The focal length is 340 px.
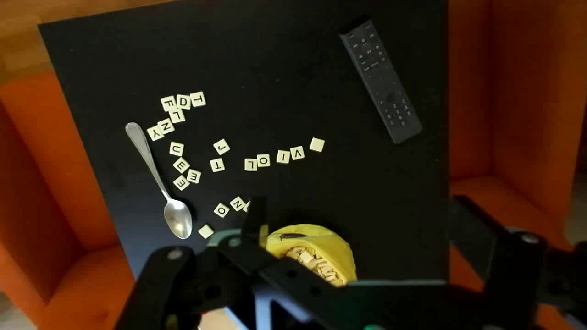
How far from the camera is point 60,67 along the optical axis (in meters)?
0.460

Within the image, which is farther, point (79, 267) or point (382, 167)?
point (79, 267)

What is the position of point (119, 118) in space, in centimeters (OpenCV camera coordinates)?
(-25.3, -7.1, 48.5)

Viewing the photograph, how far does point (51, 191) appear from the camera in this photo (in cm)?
96.2

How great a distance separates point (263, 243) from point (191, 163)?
40.4cm

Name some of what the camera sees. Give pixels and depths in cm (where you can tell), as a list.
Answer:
- spoon (178, 217): 53.0 cm
- dark remote (383, 82): 46.3 cm
- cup (220, 321)

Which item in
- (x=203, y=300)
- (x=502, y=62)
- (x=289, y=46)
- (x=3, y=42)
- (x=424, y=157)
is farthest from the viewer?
(x=3, y=42)

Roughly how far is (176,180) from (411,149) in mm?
365

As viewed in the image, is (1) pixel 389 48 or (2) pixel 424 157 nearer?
(1) pixel 389 48

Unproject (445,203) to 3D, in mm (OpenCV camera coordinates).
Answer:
(246, 60, 550)

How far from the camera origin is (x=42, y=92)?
0.871 meters

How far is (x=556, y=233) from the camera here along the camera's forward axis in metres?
0.788

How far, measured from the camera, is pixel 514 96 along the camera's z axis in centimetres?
84.5

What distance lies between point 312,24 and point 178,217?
34.8 centimetres

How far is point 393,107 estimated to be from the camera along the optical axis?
0.473m

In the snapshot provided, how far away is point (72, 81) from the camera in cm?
46.7

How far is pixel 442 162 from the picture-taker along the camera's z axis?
20.65 inches

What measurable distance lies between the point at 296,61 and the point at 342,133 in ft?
0.407
